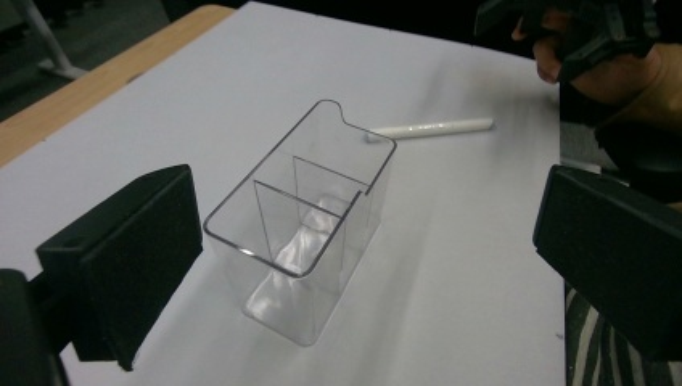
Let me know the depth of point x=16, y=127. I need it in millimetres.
395 millimetres
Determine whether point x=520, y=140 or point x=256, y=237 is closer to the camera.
point x=256, y=237
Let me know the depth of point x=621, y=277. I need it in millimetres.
70 millimetres
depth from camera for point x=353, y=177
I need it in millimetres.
273 millimetres
